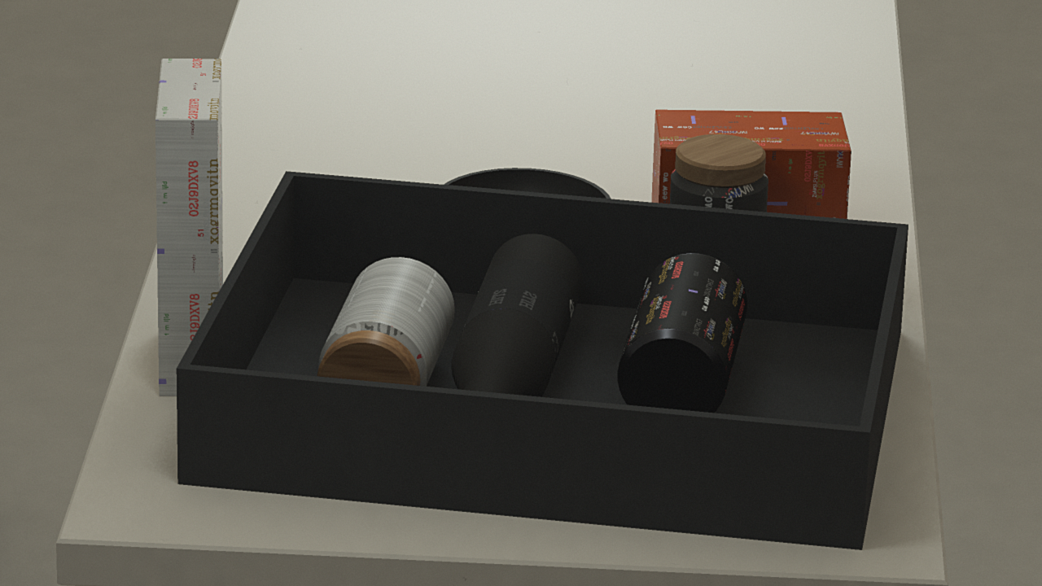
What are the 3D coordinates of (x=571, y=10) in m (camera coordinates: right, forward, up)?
(0.039, 3.104, 0.216)

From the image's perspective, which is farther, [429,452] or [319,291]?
[319,291]

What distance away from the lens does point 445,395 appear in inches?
91.29

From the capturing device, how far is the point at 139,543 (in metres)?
2.304

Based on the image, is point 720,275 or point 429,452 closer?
point 429,452

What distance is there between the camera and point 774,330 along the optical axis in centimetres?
257.8

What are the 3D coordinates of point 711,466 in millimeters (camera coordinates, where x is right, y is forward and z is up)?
(108, 2310, -99)

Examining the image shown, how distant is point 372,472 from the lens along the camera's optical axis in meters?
2.346

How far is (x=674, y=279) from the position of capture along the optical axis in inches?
97.92

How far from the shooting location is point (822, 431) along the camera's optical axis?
229.0 cm

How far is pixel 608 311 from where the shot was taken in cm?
259.8

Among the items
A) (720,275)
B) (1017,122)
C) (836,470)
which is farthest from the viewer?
(1017,122)

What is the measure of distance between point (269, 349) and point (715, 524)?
1.159 ft

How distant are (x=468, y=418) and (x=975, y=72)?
3067 mm

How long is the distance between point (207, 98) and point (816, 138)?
0.454m

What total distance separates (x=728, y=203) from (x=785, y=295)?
6.9cm

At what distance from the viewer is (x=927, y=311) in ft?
15.147

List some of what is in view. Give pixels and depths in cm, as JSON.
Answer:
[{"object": "can", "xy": [684, 335], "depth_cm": 241.7}]
